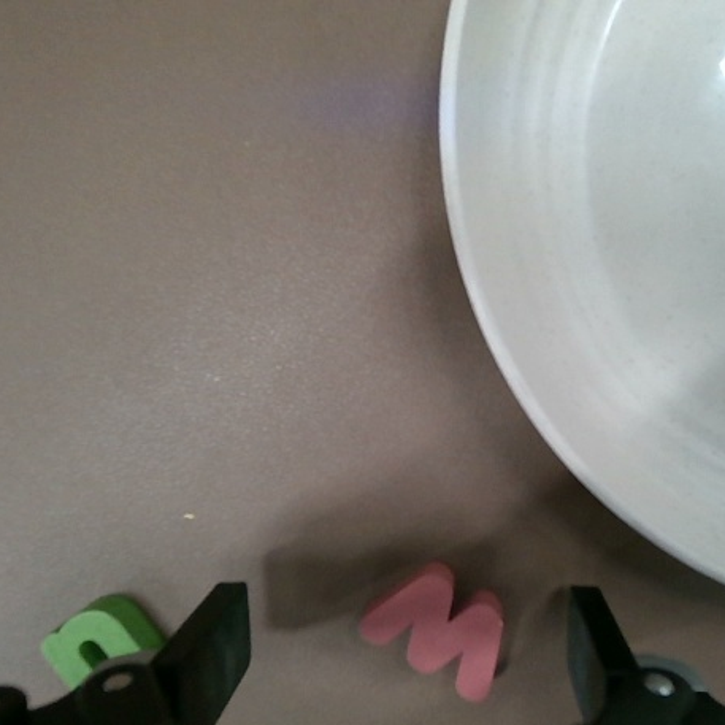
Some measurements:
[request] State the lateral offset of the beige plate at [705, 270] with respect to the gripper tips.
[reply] 65 mm right, approximately.
